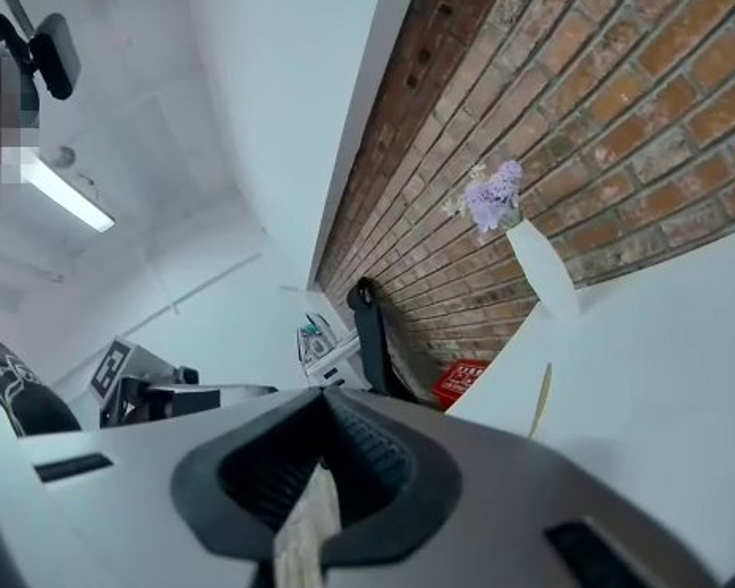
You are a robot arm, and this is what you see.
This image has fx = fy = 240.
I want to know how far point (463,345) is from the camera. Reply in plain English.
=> I'd estimate 1019mm.
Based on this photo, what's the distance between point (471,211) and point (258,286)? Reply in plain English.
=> Roughly 2643mm.
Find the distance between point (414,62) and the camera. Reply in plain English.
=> Estimated at 443mm.
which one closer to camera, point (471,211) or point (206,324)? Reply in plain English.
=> Point (471,211).
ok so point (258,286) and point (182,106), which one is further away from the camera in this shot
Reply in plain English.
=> The more distant is point (258,286).
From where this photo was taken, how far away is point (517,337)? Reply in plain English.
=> It's roughly 524mm from the lens.
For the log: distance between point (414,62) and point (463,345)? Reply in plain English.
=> Just about 1010mm.
